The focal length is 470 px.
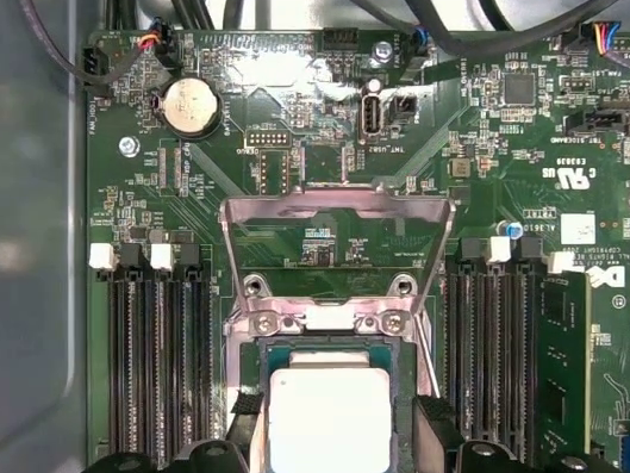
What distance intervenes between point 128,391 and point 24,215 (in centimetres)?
7.5

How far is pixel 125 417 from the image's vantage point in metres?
0.18

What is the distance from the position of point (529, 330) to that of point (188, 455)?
12.9 centimetres

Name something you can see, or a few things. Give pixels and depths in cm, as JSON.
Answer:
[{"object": "coin cell battery", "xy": [189, 105], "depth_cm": 17.1}, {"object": "green memory stick", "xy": [560, 356], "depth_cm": 16.0}, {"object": "cpu", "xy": [331, 427], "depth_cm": 17.1}, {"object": "motherboard", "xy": [504, 154], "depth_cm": 18.0}, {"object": "socket", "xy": [328, 341], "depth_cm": 17.3}]

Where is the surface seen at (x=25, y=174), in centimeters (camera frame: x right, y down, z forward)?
(-8.9, -1.9, 14.4)

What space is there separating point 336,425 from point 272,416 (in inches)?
0.94

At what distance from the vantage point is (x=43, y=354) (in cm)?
15.4

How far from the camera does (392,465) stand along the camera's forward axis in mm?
175

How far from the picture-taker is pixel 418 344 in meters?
0.18

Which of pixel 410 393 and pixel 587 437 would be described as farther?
pixel 410 393

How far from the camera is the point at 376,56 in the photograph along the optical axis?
17.8 centimetres

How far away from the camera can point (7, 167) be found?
13.5cm

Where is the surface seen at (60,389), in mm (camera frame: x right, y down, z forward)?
(-89, 53, 163)

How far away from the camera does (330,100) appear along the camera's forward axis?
0.586ft

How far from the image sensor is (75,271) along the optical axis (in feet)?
0.56

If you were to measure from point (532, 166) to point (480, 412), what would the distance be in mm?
96

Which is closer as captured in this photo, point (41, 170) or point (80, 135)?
point (41, 170)

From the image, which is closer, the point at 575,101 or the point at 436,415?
the point at 436,415
